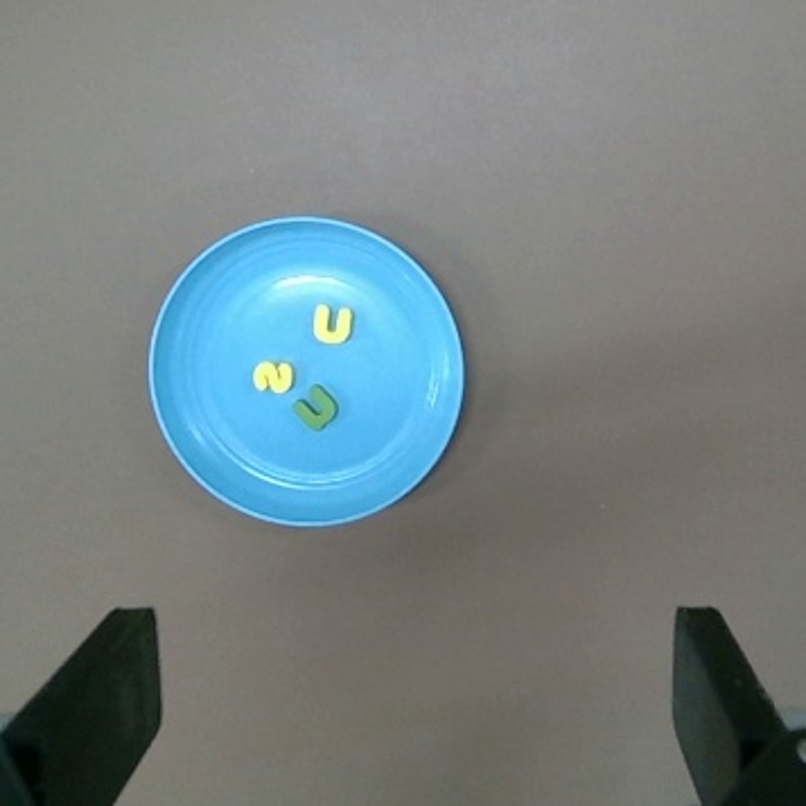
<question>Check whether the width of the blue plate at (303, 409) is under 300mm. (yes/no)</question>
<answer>Yes.</answer>
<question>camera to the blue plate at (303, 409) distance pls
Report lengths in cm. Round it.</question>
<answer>Depth: 56cm.</answer>
